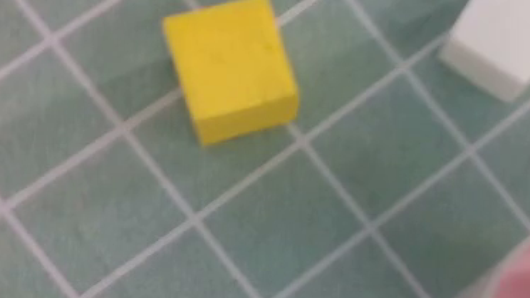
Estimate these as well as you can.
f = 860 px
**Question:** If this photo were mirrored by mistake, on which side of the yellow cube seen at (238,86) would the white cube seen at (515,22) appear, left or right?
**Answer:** Left.

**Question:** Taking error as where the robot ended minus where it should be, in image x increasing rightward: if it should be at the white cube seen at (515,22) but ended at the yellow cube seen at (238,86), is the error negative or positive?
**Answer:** Negative.

